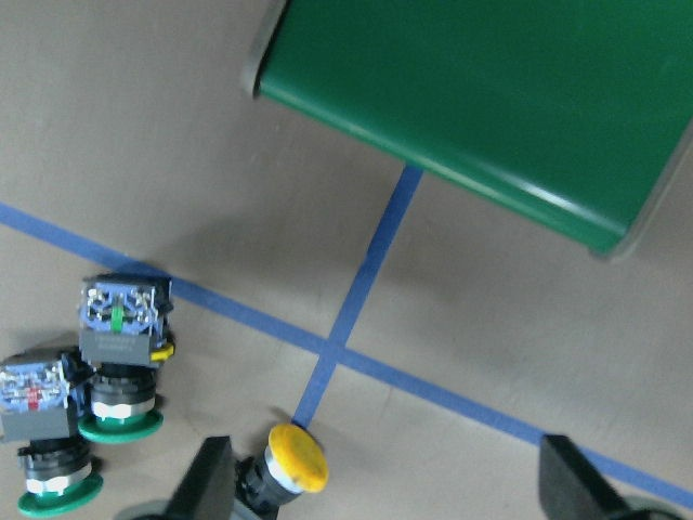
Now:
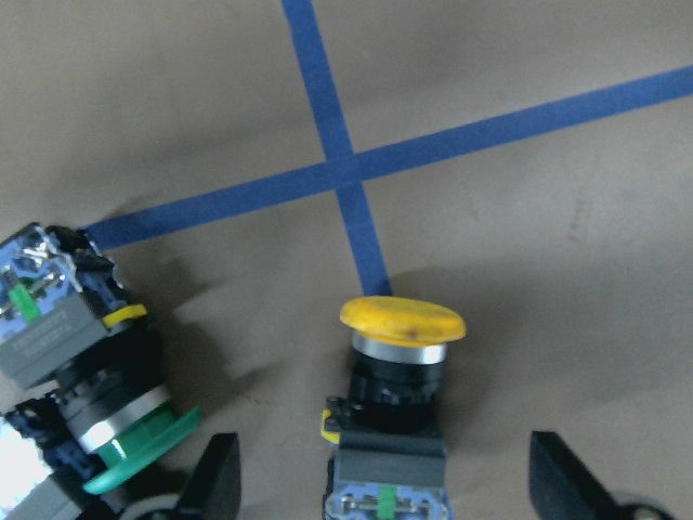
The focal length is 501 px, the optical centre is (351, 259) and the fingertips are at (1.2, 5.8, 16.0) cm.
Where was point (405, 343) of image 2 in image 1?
[287, 480]
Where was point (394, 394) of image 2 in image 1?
[265, 494]
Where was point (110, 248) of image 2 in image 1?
[177, 296]
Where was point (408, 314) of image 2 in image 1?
[302, 463]
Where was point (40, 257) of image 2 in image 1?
[141, 301]
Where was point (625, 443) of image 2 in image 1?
out of view
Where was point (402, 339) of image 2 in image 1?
[287, 478]
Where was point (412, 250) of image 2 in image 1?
[334, 415]
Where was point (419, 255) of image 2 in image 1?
[337, 420]
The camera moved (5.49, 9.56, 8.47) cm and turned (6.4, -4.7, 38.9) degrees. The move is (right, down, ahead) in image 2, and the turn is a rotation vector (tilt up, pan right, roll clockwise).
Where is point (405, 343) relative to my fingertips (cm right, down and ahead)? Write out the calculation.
In image 1: (287, 480)
Lens distortion: small
With the camera's turn undone = (287, 480) rotated by (-6.4, 4.7, -38.9) degrees = (504, 525)
Disparity in y = 525 − 343 = 182 px
Pixels from centre = 525 − 259 = 266 px
Depth = (focal length × move down − pixels from centre × move ahead) ÷ disparity = (501 × 9.56 − 266 × 8.47) ÷ 182 = (4789.56 − 2253.02) ÷ 182 = 2536.54 ÷ 182 = 13.9 cm
Right of the camera = (x − centre x) × depth ÷ focal length = (405 − 351) × 13.9 ÷ 501 = 1.5 cm
Down from the camera = (y − centre y) × depth ÷ focal length = (343 − 259) × 13.9 ÷ 501 = 2.3 cm
Offset = (right, down, depth) − fingertips = (1.5, 2.3, 13.9) − (1.2, 5.8, 16.0) = (0.3, -3.5, -2.1) cm
Is that point where the fingertips would close? no
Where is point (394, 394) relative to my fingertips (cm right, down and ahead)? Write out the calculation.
In image 1: (265, 494)
Lens distortion: small
With the camera's turn undone = (265, 494) rotated by (-6.4, 4.7, -38.9) degrees = (496, 551)
Disparity in y = 551 − 394 = 157 px
Pixels from centre = 551 − 259 = 292 px
Depth = (focal length × move down − pixels from centre × move ahead) ÷ disparity = (501 × 9.56 − 292 × 8.47) ÷ 157 = (4789.56 − 2473.24) ÷ 157 = 2316.32 ÷ 157 = 14.8 cm
Right of the camera = (x − centre x) × depth ÷ focal length = (394 − 351) × 14.8 ÷ 501 = 1.3 cm
Down from the camera = (y − centre y) × depth ÷ focal length = (394 − 259) × 14.8 ÷ 501 = 4.0 cm
Offset = (right, down, depth) − fingertips = (1.3, 4.0, 14.8) − (1.2, 5.8, 16.0) = (0.1, -1.8, -1.2) cm
Is that point where the fingertips would close? no
